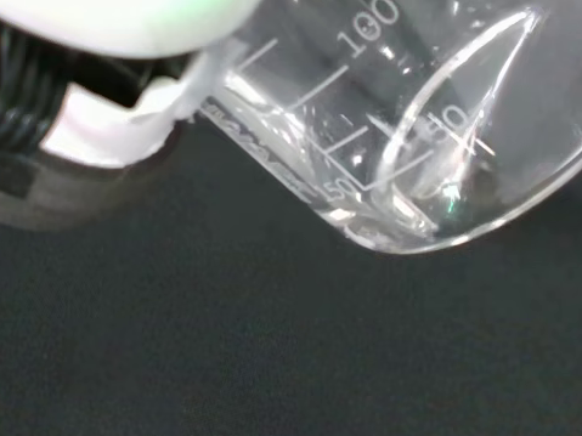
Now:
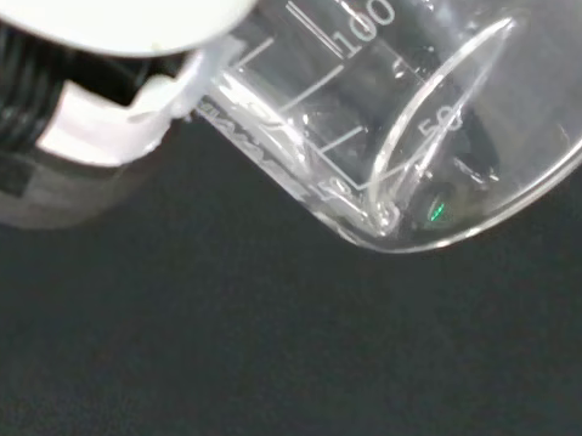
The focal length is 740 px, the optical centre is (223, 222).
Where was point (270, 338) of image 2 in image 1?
[323, 397]
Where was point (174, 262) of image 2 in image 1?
[213, 316]
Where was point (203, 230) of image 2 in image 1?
[244, 280]
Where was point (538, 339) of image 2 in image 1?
out of view
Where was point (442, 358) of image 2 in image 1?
[527, 417]
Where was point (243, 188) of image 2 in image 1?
[286, 234]
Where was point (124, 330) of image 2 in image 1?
[161, 392]
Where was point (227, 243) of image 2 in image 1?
[271, 293]
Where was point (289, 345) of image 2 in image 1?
[346, 404]
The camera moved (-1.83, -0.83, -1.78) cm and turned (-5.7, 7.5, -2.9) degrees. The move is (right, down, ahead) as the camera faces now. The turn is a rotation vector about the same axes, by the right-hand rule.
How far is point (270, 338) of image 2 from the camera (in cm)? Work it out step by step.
Match in image 1: (323, 397)
Lens distortion: small
With the camera's turn undone = (323, 397) rotated by (5.7, -7.5, 2.9) degrees = (218, 322)
Parallax in x = 218 - 270 = -52 px
Pixels from centre = 218 - 223 = -5 px
Depth = (focal length * move right - pixels from centre * move ahead) / parallax = (740 * (-1.83) - (-5) * (-1.78)) / (-52) = (-1354.2 - 8.9) / (-52) = -1363.1 / (-52) = 26.2 cm
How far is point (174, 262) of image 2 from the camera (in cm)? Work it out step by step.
Match in image 1: (213, 316)
Lens distortion: small
With the camera's turn undone = (213, 316) rotated by (5.7, -7.5, 2.9) degrees = (113, 239)
Parallax in x = 113 - 174 = -61 px
Pixels from centre = 113 - 223 = -110 px
Depth = (focal length * move right - pixels from centre * move ahead) / parallax = (740 * (-1.83) - (-110) * (-1.78)) / (-61) = (-1354.2 - 195.8) / (-61) = -1550 / (-61) = 25.4 cm
